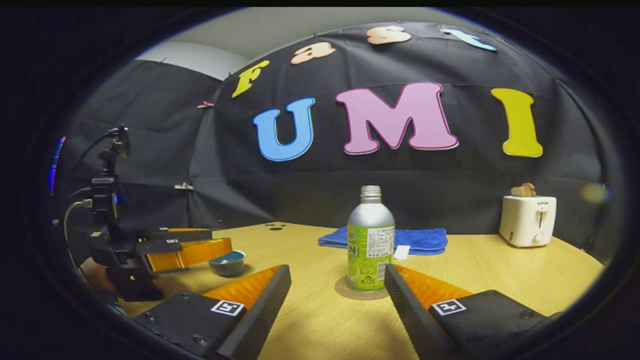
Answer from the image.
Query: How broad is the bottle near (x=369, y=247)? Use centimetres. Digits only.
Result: 6.3
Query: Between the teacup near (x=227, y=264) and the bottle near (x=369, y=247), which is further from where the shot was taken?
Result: teacup
